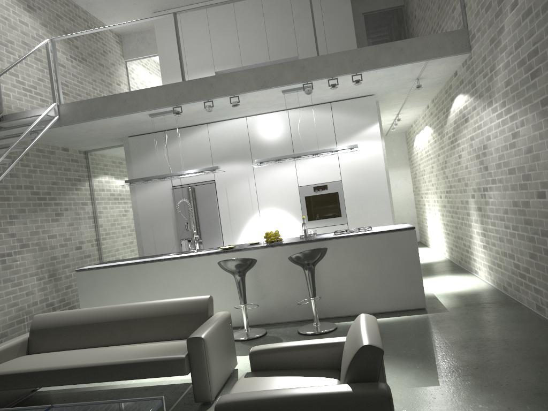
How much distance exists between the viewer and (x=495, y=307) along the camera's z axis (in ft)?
17.2

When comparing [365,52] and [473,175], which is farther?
[473,175]

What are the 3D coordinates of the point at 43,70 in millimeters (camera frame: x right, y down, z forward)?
(-3915, -2282, 8046)

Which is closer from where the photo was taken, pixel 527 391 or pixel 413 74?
pixel 527 391

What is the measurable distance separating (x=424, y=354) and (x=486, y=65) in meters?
3.31

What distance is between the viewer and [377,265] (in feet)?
18.6

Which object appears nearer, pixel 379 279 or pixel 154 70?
pixel 379 279

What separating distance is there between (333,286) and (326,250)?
2.32 feet

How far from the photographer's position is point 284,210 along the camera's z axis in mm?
7752

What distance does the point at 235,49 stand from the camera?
10019mm

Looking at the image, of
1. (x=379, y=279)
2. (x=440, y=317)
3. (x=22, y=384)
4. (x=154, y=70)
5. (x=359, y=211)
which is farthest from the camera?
(x=154, y=70)

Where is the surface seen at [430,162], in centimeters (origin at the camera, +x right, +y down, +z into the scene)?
(320, -88, 970)

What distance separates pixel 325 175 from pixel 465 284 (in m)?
2.64

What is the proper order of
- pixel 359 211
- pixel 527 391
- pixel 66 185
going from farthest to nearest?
pixel 66 185, pixel 359 211, pixel 527 391

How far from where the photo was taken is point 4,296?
6467 mm

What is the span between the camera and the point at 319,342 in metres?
2.98

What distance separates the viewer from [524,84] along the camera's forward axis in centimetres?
434

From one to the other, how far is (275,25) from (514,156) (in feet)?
21.1

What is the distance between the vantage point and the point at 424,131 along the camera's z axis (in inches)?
392

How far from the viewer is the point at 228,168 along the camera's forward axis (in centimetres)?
789

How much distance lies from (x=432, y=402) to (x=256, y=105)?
509cm

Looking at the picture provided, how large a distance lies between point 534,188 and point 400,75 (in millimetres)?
2738

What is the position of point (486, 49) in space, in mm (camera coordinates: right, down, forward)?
(2359, -1735, 5277)
